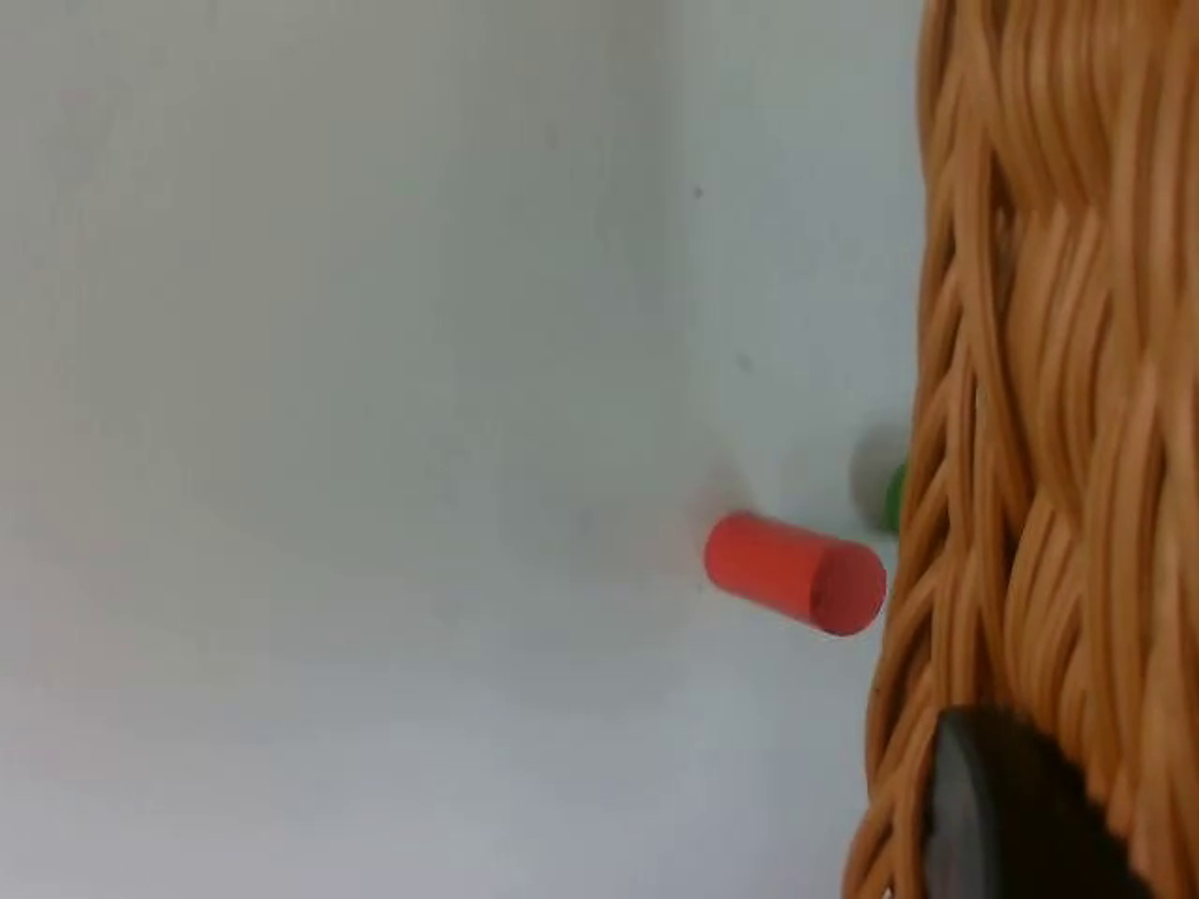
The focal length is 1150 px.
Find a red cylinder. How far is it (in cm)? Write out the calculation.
Pixel: (827, 581)
Endpoints: (779, 611), (810, 533)
Span in pixels = sqrt((810 - 779)^2 + (611 - 533)^2) = 84 px
True span: about 2.7 cm
Distance from the camera = focal length * true span / span in pixels = 1150 * 2.7 / 84 = 37.0 cm
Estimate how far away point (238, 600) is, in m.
0.331
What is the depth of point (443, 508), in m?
0.356
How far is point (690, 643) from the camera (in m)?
0.401
